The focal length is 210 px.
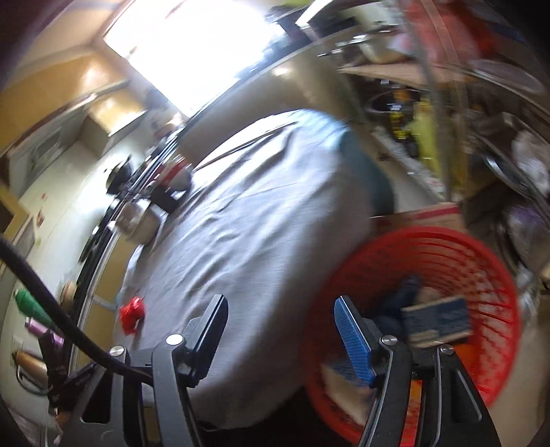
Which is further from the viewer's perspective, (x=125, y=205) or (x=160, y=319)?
(x=125, y=205)

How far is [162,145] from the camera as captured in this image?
162.0cm

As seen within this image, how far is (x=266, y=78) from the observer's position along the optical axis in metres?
1.173

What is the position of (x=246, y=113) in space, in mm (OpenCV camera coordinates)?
(-237, -973, 1370)

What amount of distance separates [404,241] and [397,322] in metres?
0.109

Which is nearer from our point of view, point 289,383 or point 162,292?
point 289,383

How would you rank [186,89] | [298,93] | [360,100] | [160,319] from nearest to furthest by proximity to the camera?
[160,319]
[360,100]
[298,93]
[186,89]

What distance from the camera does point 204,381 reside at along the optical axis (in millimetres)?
200

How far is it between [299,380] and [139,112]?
2364 millimetres

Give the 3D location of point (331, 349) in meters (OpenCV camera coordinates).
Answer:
(0.063, 0.128, 0.223)

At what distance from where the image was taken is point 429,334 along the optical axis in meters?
0.194

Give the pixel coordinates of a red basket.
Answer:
[481, 275]

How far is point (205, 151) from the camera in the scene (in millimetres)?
1574

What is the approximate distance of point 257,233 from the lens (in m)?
0.286

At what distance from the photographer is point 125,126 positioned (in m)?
1.320

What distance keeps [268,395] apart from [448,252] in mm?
261

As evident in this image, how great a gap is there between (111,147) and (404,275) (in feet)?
7.430

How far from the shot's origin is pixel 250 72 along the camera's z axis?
114.9cm
